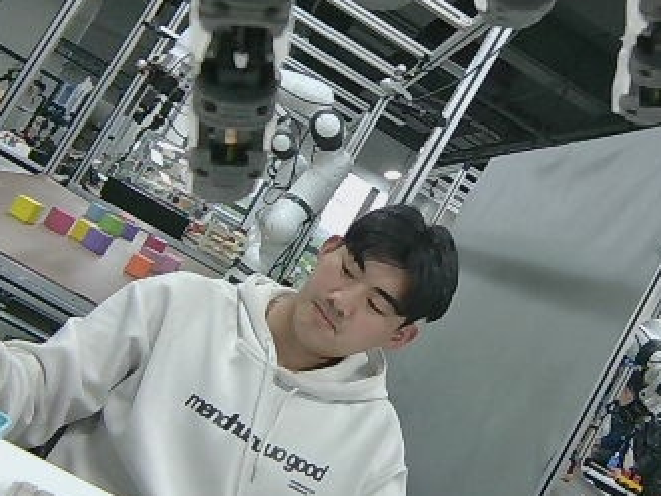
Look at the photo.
Question: How far off is the spot at pixel [135, 398] from whoever took this picture?
Answer: 1.27 m.

Question: Looking at this photo, what's the depth of the spot at pixel [589, 270]?
Answer: 2.60 m.

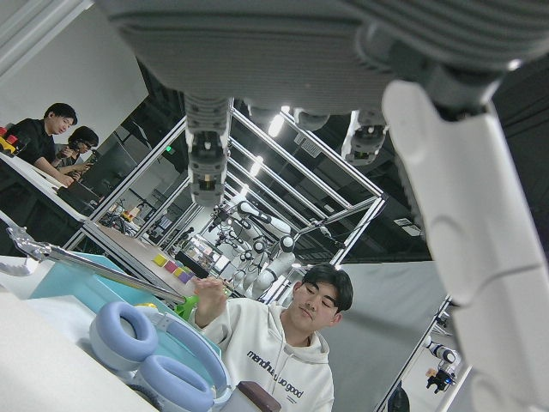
Question: How far off is the spot at pixel [496, 397] from whoever took this picture?
Answer: 0.08 m.

Question: Looking at this photo, what's the depth of the spot at pixel [16, 365]?
Answer: 0.28 m.

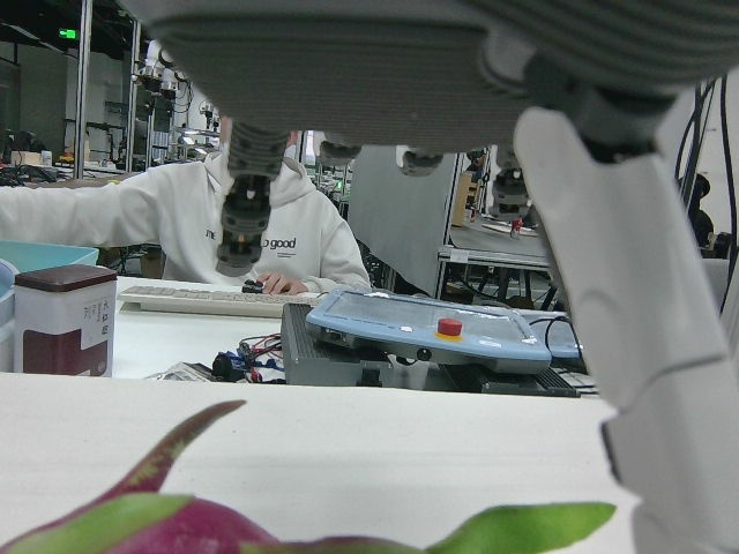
Question: How far off is the spot at pixel [453, 307] from whoever took this picture?
Answer: 0.79 m.

Question: Looking at this photo, what's the depth of the spot at pixel [298, 51]?
Answer: 0.09 m.

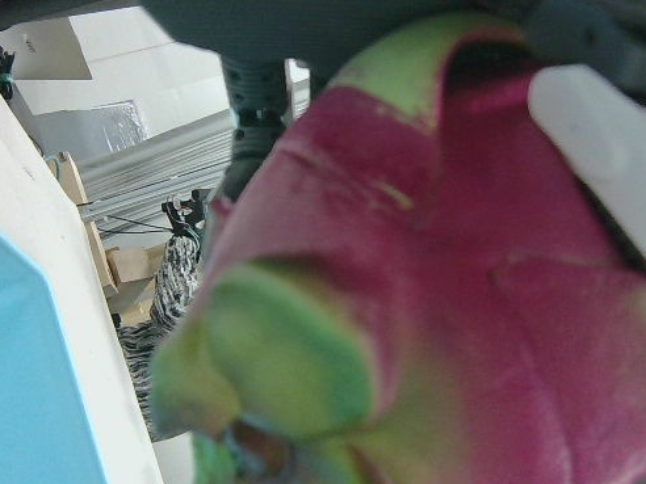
Question: How far off is the spot at pixel [394, 214] from whoever took this picture?
Answer: 0.08 m.

Question: Looking at this photo, what's the depth of the spot at pixel [428, 374]?
Answer: 0.08 m.

